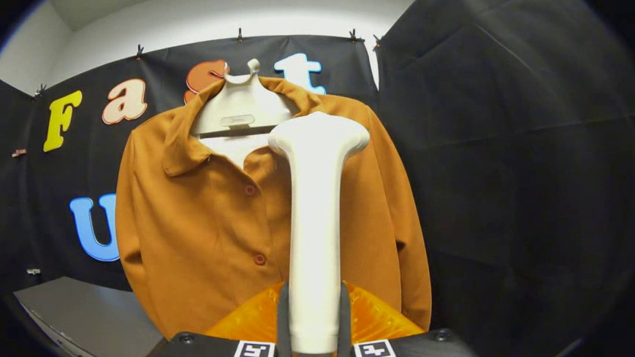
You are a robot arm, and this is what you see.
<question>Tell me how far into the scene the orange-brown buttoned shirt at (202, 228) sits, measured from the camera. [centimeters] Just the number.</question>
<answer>26.8</answer>
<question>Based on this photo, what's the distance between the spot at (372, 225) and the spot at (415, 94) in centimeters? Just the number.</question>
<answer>71.4</answer>
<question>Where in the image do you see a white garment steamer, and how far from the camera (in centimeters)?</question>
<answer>(315, 214), 13.7 centimetres</answer>
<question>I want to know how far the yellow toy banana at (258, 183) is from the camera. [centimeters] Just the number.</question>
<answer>No yellow toy banana in view.</answer>
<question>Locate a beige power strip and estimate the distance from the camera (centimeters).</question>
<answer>Not in this picture.</answer>
